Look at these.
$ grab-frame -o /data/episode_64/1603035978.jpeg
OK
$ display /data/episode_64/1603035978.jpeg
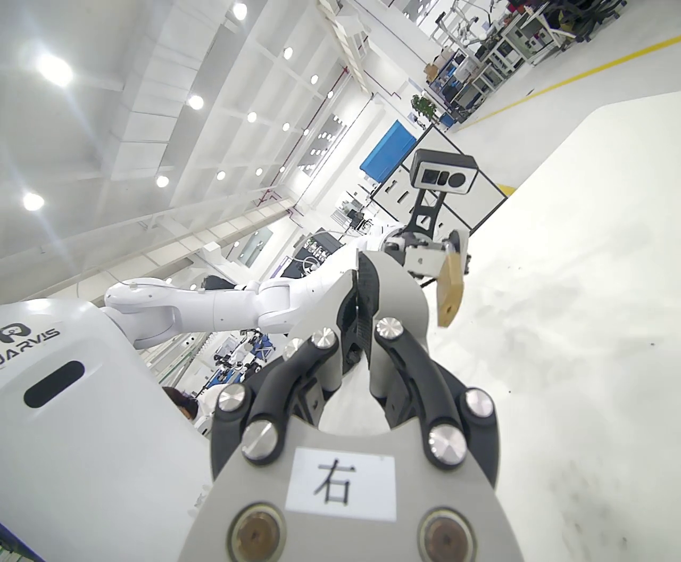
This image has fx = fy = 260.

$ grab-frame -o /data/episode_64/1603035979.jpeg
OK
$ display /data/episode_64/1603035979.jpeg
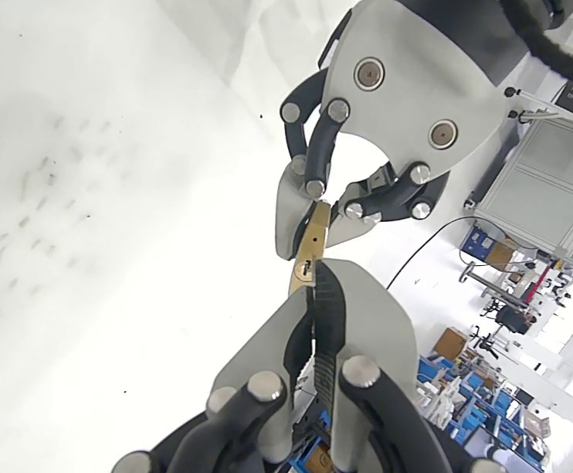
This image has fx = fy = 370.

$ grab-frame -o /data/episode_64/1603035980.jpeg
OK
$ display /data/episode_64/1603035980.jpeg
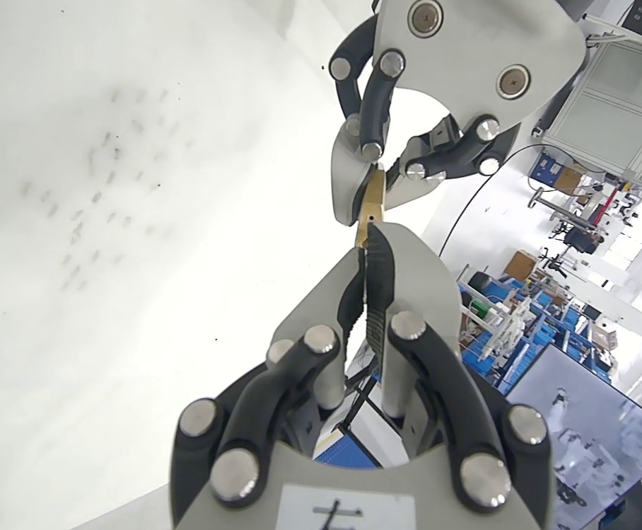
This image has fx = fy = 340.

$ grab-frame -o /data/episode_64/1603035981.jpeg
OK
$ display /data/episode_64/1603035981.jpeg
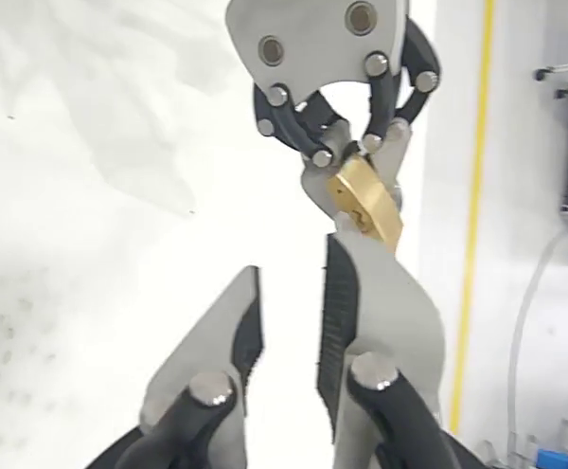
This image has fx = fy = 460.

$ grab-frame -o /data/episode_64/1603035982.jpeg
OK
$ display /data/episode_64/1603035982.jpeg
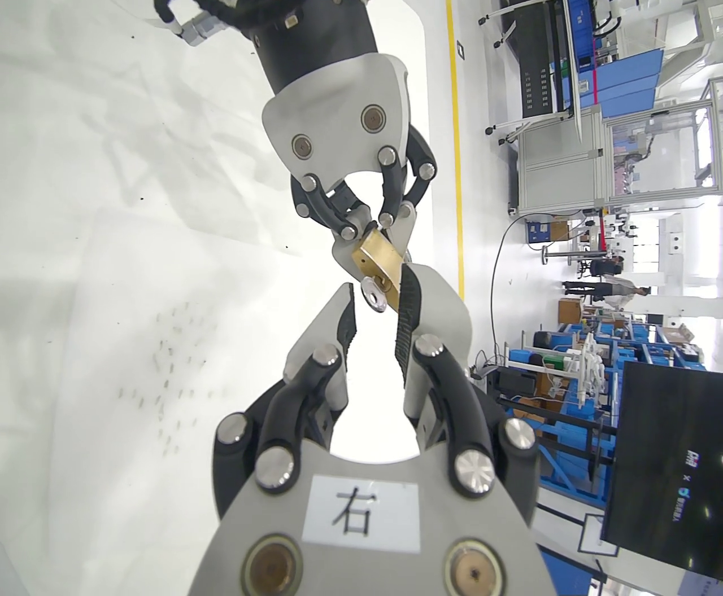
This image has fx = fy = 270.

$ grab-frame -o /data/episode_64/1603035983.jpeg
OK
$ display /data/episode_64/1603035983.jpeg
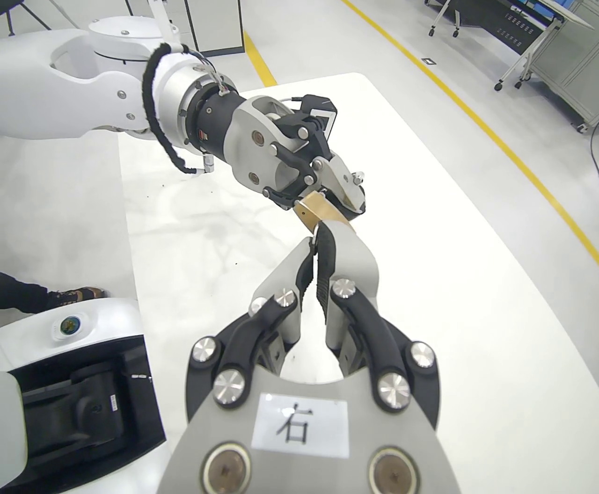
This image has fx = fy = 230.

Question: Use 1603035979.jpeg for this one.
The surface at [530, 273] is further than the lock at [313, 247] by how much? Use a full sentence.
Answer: The depth of the surface at [530, 273] exceeds that of the lock at [313, 247] by 3.77 metres.

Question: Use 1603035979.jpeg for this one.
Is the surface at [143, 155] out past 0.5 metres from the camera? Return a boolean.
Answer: false

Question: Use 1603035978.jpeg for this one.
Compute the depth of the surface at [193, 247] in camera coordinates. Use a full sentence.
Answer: The distance between the camera and the surface at [193, 247] comes out to 4.89 metres.

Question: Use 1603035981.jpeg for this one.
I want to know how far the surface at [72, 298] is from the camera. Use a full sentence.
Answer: The camera sees the surface at [72, 298] at a depth of 0.30 metres.

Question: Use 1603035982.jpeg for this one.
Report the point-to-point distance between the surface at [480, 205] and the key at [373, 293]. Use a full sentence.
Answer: Measured in 3D, the distance from the surface at [480, 205] to the key at [373, 293] is 2.68 metres.

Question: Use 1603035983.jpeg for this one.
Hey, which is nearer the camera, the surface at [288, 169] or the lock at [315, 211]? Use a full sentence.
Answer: Of the surface at [288, 169] and the lock at [315, 211], the shallower in depth is the lock at [315, 211].

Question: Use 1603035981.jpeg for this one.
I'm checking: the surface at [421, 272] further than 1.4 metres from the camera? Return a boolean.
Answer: true

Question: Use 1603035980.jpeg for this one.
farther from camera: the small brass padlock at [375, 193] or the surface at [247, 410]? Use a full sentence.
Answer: Looking at the small brass padlock at [375, 193] and the surface at [247, 410], the one further back is the small brass padlock at [375, 193].

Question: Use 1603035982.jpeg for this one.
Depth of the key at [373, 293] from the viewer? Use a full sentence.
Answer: Looking through the camera, the key at [373, 293] is about 0.14 metres away.

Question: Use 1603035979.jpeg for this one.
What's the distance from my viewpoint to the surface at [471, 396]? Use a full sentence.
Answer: The surface at [471, 396] sits 4.46 metres from the camera.

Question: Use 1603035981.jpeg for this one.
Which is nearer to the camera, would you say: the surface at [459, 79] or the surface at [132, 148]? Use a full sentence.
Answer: From the camera's viewpoint, the closer of the surface at [459, 79] and the surface at [132, 148] is the surface at [132, 148].

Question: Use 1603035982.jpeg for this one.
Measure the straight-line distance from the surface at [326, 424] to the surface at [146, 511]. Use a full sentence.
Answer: The distance from the surface at [326, 424] to the surface at [146, 511] is 0.30 metres.

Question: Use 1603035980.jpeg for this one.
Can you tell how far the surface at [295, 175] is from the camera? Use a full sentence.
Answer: The distance from the camera to the surface at [295, 175] is 0.30 metres.

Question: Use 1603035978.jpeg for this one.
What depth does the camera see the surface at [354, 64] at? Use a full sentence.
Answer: The distance between the lens and the surface at [354, 64] is 5.37 metres.

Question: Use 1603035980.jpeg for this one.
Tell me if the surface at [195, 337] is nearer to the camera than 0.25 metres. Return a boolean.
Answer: false

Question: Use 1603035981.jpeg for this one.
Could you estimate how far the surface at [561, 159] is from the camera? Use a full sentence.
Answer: The surface at [561, 159] sits 2.98 metres from the camera.

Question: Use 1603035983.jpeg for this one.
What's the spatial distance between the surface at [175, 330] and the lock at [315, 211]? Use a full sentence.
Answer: Measured point to point, the surface at [175, 330] and the lock at [315, 211] are 0.28 metres apart.

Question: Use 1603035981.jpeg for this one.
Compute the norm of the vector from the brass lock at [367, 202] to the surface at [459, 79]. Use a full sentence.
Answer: The straight-line distance between the brass lock at [367, 202] and the surface at [459, 79] is 2.20 metres.

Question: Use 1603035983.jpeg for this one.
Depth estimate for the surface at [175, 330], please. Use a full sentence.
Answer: The depth at the surface at [175, 330] is 0.30 metres.

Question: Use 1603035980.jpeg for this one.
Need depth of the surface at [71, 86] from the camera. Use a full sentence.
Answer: The surface at [71, 86] is at a depth of 0.17 metres.

